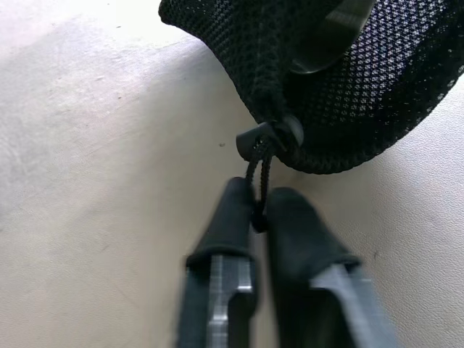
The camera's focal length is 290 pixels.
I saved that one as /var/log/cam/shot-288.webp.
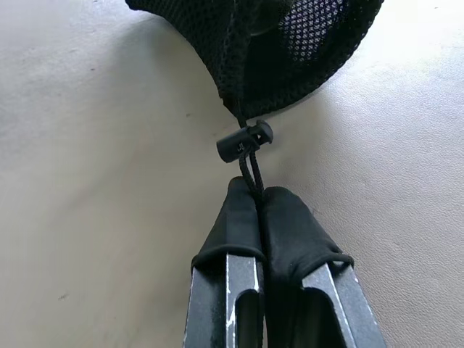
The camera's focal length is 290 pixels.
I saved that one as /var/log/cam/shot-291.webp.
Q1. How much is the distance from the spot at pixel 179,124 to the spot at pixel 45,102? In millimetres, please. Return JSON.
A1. {"value_mm": 92}

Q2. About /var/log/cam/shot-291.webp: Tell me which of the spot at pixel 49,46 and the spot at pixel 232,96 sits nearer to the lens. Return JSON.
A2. {"value": "spot at pixel 232,96"}

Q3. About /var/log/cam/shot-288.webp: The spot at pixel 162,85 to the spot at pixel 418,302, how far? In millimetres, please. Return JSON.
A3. {"value_mm": 156}

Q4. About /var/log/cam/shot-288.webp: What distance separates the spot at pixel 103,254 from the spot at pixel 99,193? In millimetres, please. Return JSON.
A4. {"value_mm": 32}

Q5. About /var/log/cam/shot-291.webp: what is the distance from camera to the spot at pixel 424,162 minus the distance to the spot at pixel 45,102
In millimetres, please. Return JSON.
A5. {"value_mm": -56}

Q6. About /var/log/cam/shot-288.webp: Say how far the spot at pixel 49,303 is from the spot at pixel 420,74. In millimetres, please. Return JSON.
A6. {"value_mm": 174}

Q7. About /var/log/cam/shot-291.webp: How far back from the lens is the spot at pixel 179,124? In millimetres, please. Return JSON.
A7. {"value_mm": 133}

